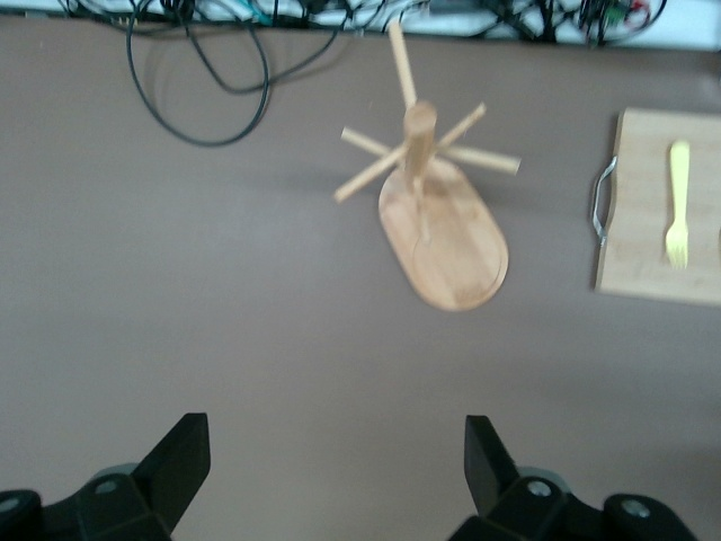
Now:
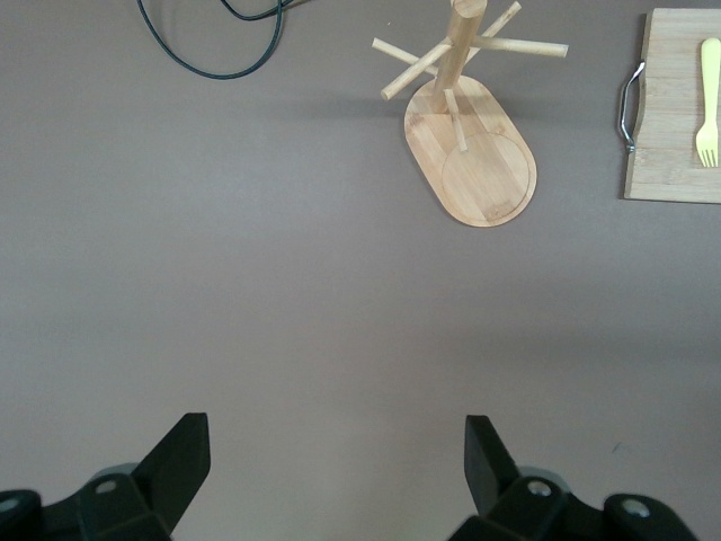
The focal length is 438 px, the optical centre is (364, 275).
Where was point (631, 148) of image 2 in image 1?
[602, 241]
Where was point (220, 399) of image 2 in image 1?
hidden
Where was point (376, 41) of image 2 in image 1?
[345, 130]
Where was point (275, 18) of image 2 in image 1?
[261, 94]
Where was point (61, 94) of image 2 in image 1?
[51, 151]
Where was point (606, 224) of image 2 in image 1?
[577, 314]
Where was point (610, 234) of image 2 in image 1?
[580, 325]
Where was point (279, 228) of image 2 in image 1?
[250, 295]
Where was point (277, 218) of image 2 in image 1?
[249, 285]
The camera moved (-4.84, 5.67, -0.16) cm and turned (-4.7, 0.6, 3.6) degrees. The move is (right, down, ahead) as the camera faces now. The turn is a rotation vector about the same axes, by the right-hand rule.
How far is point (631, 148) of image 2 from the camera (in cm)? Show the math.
Match in image 1: (602, 241)
Lens distortion: small
Without the rotation = (602, 241) rotated by (4.7, -0.6, -3.6) degrees = (595, 190)
Parallax in y = 190 − 148 = 42 px
Pixels from centre = 190 − 275 = -85 px
Depth = (focal length × move down − pixels from centre × move ahead) / parallax = (438 × 5.67 − (-85) × (-0.16)) / 42 = (2483.46 − 13.6) / 42 = 2469.86 / 42 = 58.8 cm
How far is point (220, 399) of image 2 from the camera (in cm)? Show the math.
Match in image 1: hidden, so can't triangulate
Estimated depth ≈ 67.9 cm
